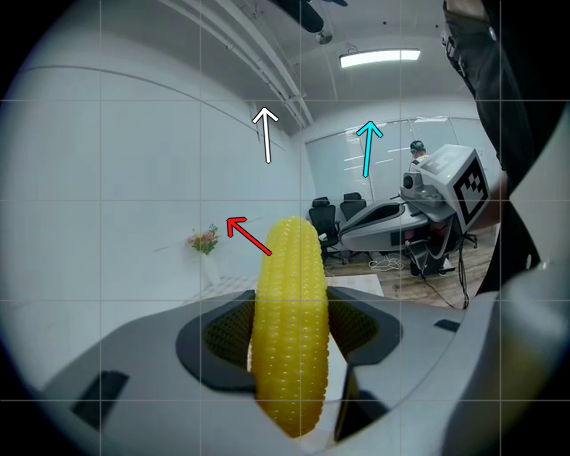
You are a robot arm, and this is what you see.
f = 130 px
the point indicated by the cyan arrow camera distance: 1.7 metres.
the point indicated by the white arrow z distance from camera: 1.6 metres.
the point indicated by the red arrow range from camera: 0.9 metres.
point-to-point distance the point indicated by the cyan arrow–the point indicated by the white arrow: 1.7 metres.
